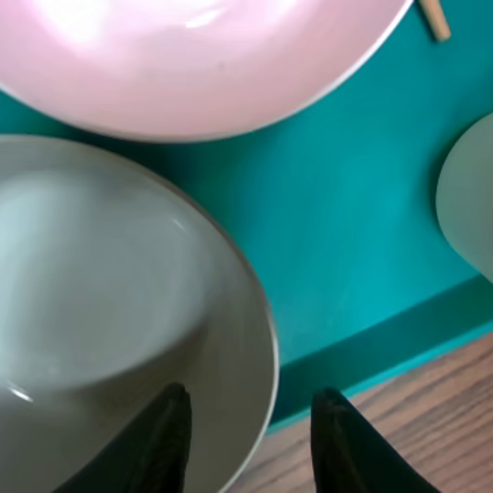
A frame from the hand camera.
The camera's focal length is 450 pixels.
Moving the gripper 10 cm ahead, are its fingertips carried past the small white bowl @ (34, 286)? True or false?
True.
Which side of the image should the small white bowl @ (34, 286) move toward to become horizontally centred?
right
